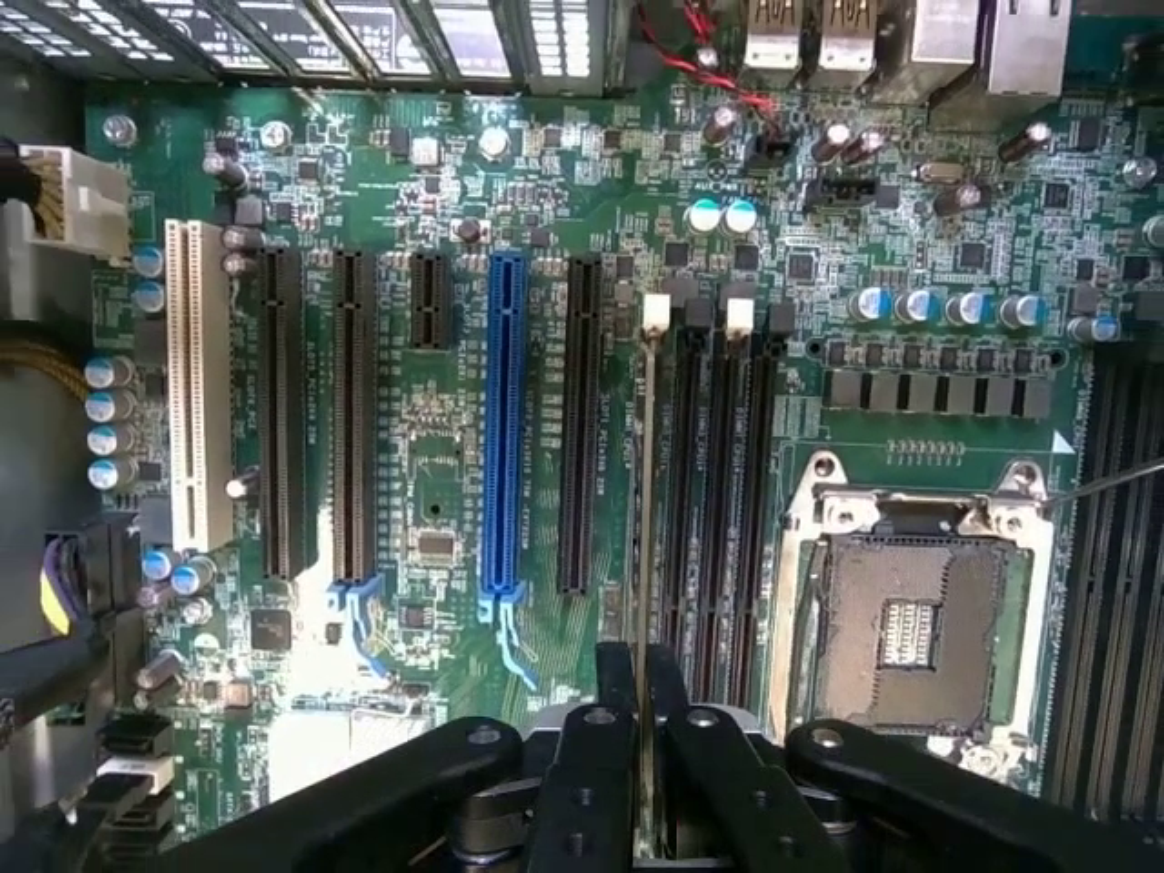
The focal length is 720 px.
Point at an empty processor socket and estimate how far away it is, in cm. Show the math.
Pixel: (910, 628)
Edge pixels: (774, 587), (1044, 612)
Size in pixels = sqrt((1044 - 774)**2 + (612 - 587)**2) = 271 px
True size ~ 7.8 cm
Distance = focal length * true size / size in pixels = 720 * 7.8 / 271 = 20.7 cm
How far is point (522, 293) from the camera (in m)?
0.186
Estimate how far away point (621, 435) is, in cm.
19.8
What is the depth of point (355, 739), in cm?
20.6
